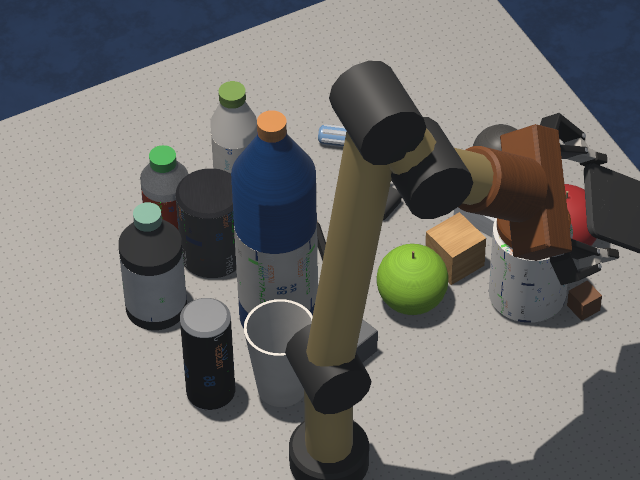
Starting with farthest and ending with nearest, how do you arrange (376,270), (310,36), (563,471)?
(310,36) > (376,270) > (563,471)

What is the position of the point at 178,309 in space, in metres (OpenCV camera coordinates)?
(-0.156, 0.077, 2.606)

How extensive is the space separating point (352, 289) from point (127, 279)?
39.5 centimetres

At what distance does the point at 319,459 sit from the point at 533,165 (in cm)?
41.6

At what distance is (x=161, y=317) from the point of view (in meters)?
2.598

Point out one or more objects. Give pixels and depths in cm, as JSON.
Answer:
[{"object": "block", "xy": [584, 300], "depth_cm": 260.1}]

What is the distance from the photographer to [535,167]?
2.245 meters

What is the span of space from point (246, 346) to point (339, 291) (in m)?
0.365

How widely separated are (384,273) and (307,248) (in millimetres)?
125

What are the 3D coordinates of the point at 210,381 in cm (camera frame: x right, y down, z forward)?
(-11.6, 14.9, 249.8)

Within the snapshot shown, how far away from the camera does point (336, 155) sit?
278.1cm

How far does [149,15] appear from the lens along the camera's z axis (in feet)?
12.576

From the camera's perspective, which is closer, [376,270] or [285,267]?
[285,267]

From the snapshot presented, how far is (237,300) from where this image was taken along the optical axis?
2.640m

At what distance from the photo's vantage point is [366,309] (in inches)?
103.53

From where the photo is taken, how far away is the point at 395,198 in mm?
2711

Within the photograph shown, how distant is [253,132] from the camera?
2653 mm

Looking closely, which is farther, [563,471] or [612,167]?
[612,167]
